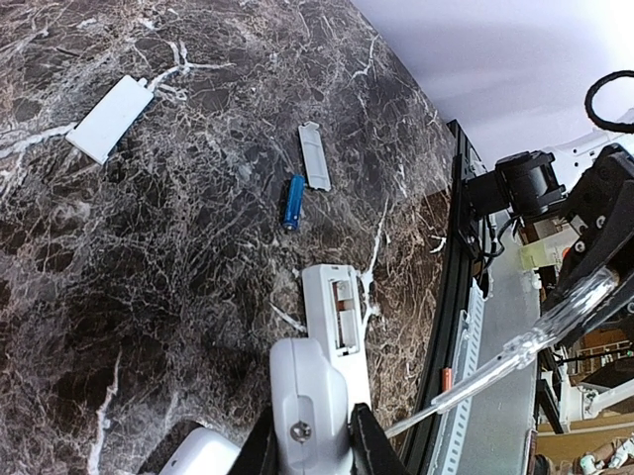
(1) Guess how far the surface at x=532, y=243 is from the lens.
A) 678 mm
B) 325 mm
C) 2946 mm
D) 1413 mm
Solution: A
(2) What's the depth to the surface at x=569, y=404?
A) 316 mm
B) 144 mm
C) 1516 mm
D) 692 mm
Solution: D
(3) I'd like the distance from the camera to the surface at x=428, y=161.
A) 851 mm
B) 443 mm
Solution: B
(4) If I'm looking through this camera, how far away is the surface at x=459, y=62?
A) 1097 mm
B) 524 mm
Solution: B
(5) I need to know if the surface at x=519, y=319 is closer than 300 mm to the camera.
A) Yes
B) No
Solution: B
